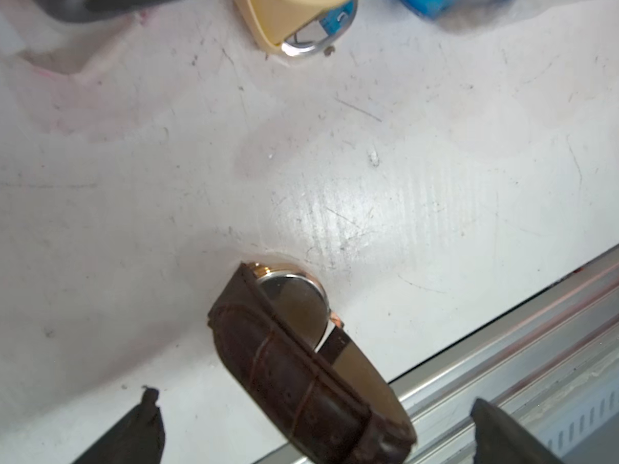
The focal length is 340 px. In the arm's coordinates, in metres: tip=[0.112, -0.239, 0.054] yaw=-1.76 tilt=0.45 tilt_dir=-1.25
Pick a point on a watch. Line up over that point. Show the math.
Watch: at (299, 358)
Where the gripper would land: (312, 424)
Error right in the image ≈ -0.004 m
Error up in the image ≈ 0.020 m
Image right, in the arm's axes = (cos(yaw), sin(yaw)) = (cos(-1.76), sin(-1.76)) = (-0.188, -0.982)
Image up, in the arm's axes = (-sin(yaw), cos(yaw)) = (0.982, -0.188)
Move = error right × image right + error up × image up = -0.004 × (-0.188, -0.982) + 0.020 × (0.982, -0.188) = (0.020, 0.000) m
Goal = tip + move = (0.112, -0.239) + (0.020, 0.000) = (0.132, -0.239) m
Distance to move = √(0.020² + 0.000²) = 0.02000 m
Lined up before the move (within 0.02 m)? 0.02000 ≥ 0.02, so no
